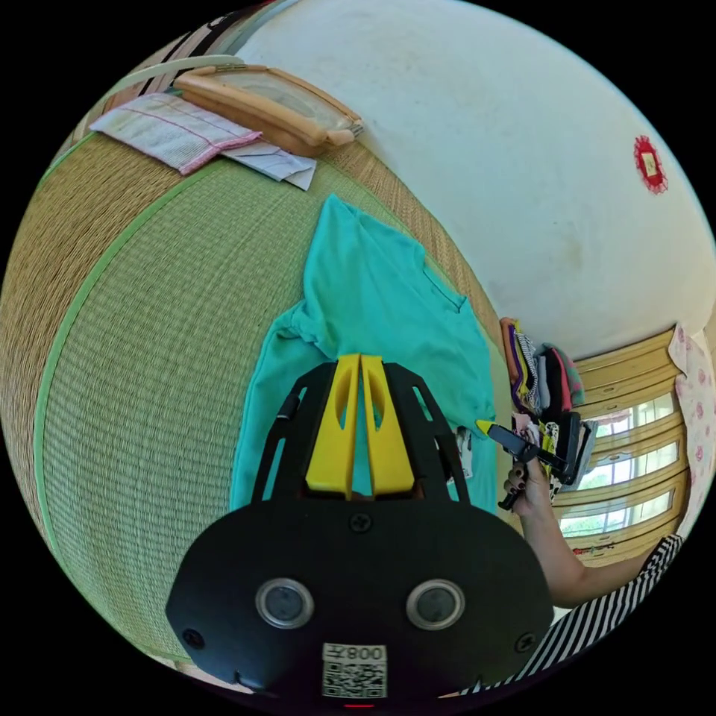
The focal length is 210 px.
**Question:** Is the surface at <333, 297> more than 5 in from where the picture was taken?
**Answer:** Yes.

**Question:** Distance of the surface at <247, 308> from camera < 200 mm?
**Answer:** No.

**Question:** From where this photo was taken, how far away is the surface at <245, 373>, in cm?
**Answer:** It's 23.1 cm away.

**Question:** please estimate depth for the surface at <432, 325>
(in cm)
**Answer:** Around 50.7 cm.

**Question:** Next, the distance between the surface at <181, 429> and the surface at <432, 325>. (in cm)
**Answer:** It's about 53.0 cm.

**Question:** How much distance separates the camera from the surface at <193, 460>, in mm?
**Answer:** Around 166 mm.

